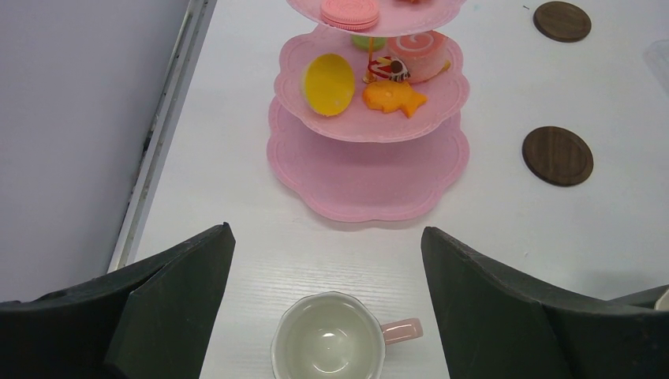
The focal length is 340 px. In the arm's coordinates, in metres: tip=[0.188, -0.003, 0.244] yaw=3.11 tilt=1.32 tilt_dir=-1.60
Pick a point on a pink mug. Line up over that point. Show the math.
Pink mug: pixel (330, 341)
Spot straight below the gripper: (337, 302)
Offset right in the picture ≈ -0.004 m
Offset up in the picture ≈ -0.041 m
Picture right, in the arm's axes = (cos(yaw), sin(yaw)) = (cos(3.11), sin(3.11)) = (-1.000, 0.032)
Picture up, in the arm's axes = (-sin(yaw), cos(yaw)) = (-0.032, -1.000)
Move = offset right × picture right + offset up × picture up = -0.004 × (-1.000, 0.032) + (-0.041) × (-0.032, -1.000) = (0.005, 0.041) m
Target = tip + move = (0.188, -0.003) + (0.005, 0.041) = (0.193, 0.038) m
Distance to move = √(0.005² + 0.041²) = 0.041 m
Lined up to begin with (within 0.02 m)? 0.041 ≥ 0.02, so no
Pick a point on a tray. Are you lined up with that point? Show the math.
Tray: pixel (360, 181)
Spot straight below the gripper: (337, 302)
Offset right in the picture ≈ 0.026 m
Offset up in the picture ≈ 0.143 m
Picture right, in the arm's axes = (cos(yaw), sin(yaw)) = (cos(3.11), sin(3.11)) = (-1.000, 0.032)
Picture up, in the arm's axes = (-sin(yaw), cos(yaw)) = (-0.032, -1.000)
Move = offset right × picture right + offset up × picture up = 0.026 × (-1.000, 0.032) + 0.143 × (-0.032, -1.000) = (-0.031, -0.142) m
Target = tip + move = (0.188, -0.003) + (-0.031, -0.142) = (0.157, -0.145) m
Distance to move = √((-0.031)² + (-0.142)²) = 0.145 m
Lined up (within 0.02 m)? 0.145 ≥ 0.02, so no
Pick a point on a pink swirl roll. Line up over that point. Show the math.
Pink swirl roll: pixel (419, 49)
Spot straight below the gripper: (337, 302)
Offset right in the picture ≈ 0.078 m
Offset up in the picture ≈ 0.218 m
Picture right, in the arm's axes = (cos(yaw), sin(yaw)) = (cos(3.11), sin(3.11)) = (-1.000, 0.032)
Picture up, in the arm's axes = (-sin(yaw), cos(yaw)) = (-0.032, -1.000)
Move = offset right × picture right + offset up × picture up = 0.078 × (-1.000, 0.032) + 0.218 × (-0.032, -1.000) = (-0.085, -0.216) m
Target = tip + move = (0.188, -0.003) + (-0.085, -0.216) = (0.103, -0.219) m
Distance to move = √((-0.085)² + (-0.216)²) = 0.232 m
Lined up to begin with (within 0.02 m)? 0.232 ≥ 0.02, so no
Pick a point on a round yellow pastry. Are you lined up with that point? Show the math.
Round yellow pastry: pixel (328, 78)
Spot straight below the gripper: (337, 302)
Offset right in the picture ≈ -0.009 m
Offset up in the picture ≈ 0.183 m
Picture right, in the arm's axes = (cos(yaw), sin(yaw)) = (cos(3.11), sin(3.11)) = (-1.000, 0.032)
Picture up, in the arm's axes = (-sin(yaw), cos(yaw)) = (-0.032, -1.000)
Move = offset right × picture right + offset up × picture up = -0.009 × (-1.000, 0.032) + 0.183 × (-0.032, -1.000) = (0.003, -0.183) m
Target = tip + move = (0.188, -0.003) + (0.003, -0.183) = (0.191, -0.186) m
Distance to move = √(0.003² + (-0.183)²) = 0.183 m
Lined up (within 0.02 m)? 0.183 ≥ 0.02, so no
